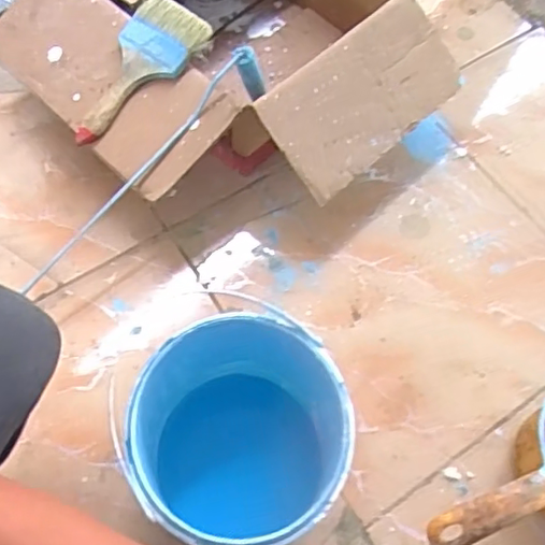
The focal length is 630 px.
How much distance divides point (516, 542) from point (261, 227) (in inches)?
16.90

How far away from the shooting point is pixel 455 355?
2.461 feet

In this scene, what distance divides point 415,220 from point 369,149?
128mm

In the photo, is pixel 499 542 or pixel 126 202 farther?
pixel 126 202

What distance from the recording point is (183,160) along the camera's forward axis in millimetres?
691

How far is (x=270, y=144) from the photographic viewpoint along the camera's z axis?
0.800 meters

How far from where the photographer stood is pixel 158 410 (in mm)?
616

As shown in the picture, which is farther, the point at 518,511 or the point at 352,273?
the point at 352,273

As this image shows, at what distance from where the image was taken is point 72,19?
744 mm

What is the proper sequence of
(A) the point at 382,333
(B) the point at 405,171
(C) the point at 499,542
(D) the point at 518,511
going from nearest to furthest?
(D) the point at 518,511, (C) the point at 499,542, (A) the point at 382,333, (B) the point at 405,171

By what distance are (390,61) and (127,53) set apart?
31.7 cm

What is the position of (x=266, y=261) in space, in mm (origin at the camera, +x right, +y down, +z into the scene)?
(-8, -15, 789)

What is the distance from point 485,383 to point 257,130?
383mm

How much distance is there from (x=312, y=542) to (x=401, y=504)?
100 mm

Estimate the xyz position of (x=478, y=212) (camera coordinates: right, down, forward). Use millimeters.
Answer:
(264, -79, 821)

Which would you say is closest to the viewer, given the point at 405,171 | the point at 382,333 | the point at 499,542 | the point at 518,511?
the point at 518,511

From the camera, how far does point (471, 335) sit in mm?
761

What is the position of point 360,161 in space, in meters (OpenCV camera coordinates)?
(0.104, -0.132, 0.745)

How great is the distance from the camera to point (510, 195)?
32.68 inches

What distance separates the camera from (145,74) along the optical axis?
0.694 m

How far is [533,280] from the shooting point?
78.8 cm

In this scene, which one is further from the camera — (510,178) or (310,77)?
(510,178)

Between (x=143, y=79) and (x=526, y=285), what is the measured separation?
1.693 ft
